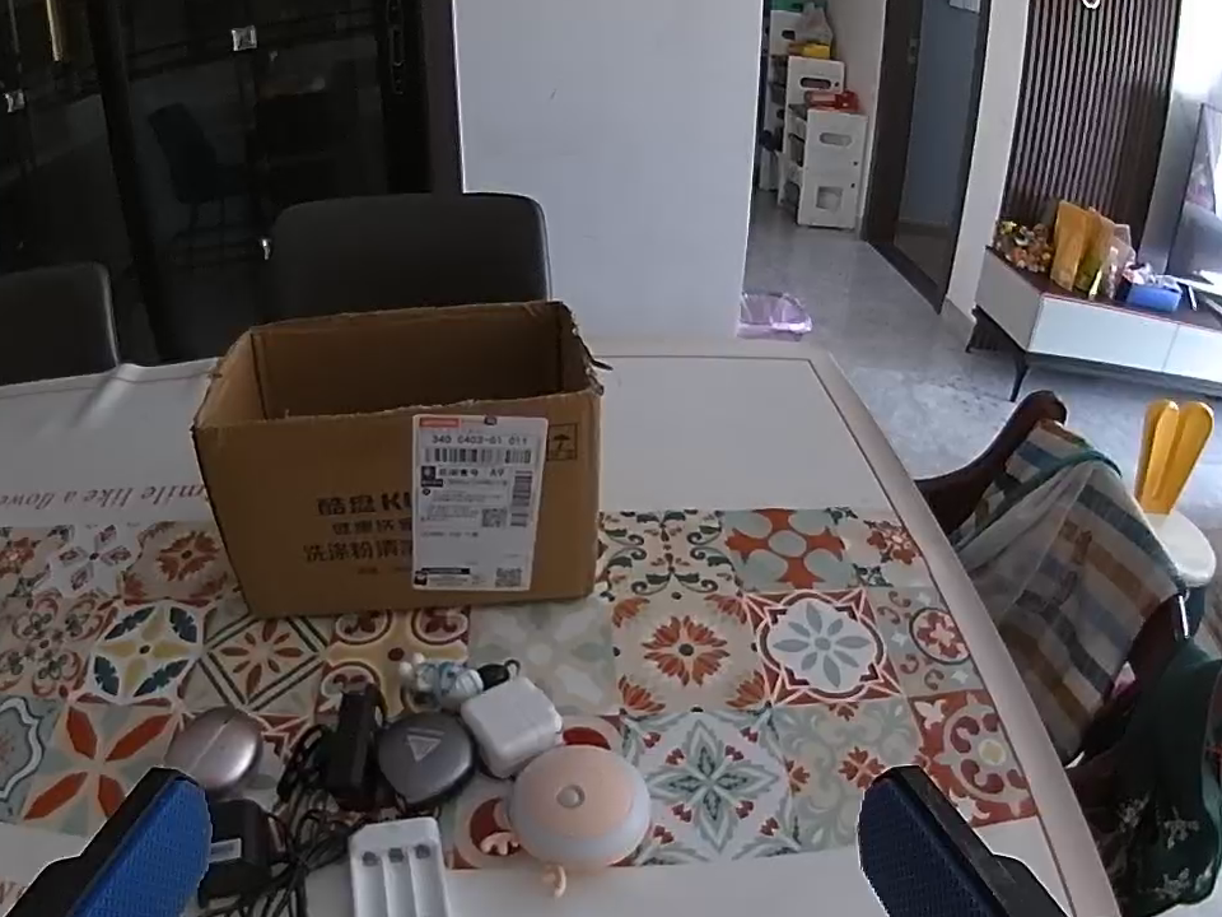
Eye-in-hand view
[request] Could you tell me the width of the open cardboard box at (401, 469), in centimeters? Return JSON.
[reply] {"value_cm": 23.4}
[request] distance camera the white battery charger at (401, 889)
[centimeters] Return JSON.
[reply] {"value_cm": 36.3}
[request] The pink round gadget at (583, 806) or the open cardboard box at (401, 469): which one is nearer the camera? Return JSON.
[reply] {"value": "pink round gadget"}
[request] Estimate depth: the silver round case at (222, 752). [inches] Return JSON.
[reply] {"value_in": 15.8}
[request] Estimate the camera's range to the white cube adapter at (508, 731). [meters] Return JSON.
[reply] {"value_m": 0.410}
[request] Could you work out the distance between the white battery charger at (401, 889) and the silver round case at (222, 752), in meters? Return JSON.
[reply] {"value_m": 0.127}
